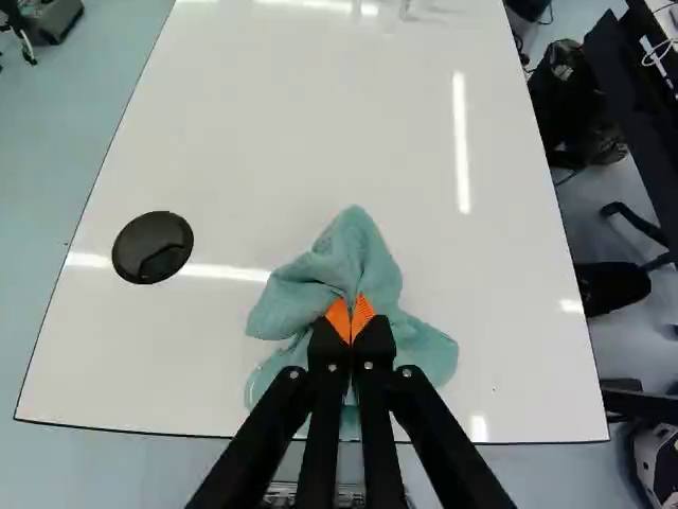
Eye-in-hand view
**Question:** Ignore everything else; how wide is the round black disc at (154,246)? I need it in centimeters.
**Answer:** 9.0

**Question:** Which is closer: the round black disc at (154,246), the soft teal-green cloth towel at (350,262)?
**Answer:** soft teal-green cloth towel

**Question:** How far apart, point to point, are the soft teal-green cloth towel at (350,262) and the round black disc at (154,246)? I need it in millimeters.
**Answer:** 241

